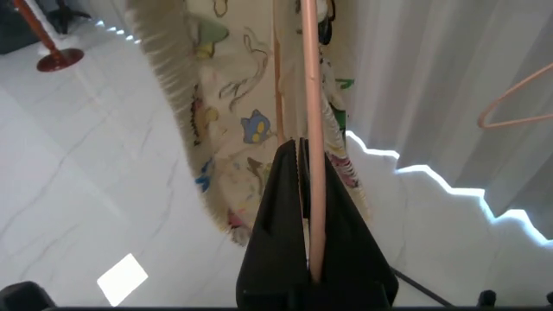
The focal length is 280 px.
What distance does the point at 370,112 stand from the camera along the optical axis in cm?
131.2

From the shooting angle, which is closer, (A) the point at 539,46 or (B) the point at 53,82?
(A) the point at 539,46

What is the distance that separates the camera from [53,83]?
2231 millimetres

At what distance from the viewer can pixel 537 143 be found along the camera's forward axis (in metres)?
0.916

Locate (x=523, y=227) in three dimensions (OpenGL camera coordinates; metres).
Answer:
(1.012, -0.292, -1.103)

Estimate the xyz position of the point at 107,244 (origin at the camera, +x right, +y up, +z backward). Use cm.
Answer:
(-74.0, -40.2, -124.4)

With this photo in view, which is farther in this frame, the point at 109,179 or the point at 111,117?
the point at 111,117

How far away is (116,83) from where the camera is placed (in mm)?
2138

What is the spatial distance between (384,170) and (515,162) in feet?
1.640

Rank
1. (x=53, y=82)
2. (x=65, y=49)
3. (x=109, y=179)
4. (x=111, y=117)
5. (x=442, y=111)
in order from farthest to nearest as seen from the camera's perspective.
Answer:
(x=65, y=49)
(x=53, y=82)
(x=111, y=117)
(x=109, y=179)
(x=442, y=111)

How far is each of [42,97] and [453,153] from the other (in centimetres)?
271.8

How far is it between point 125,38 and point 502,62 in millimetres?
2865

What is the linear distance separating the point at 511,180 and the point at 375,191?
20.00 inches

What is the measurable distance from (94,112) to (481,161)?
224.2 centimetres

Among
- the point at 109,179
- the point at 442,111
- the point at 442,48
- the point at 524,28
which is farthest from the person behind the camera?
the point at 109,179

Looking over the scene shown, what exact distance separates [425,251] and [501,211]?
35.8 centimetres

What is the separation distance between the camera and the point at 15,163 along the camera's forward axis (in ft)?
5.402

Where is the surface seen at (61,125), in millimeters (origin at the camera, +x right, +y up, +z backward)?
(-1409, 199, -1852)

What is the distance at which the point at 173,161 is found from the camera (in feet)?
5.150

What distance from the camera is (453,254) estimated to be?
1079mm

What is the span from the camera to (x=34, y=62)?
2.506 metres

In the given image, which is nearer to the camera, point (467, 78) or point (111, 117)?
point (467, 78)

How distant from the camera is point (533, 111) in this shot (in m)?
0.886
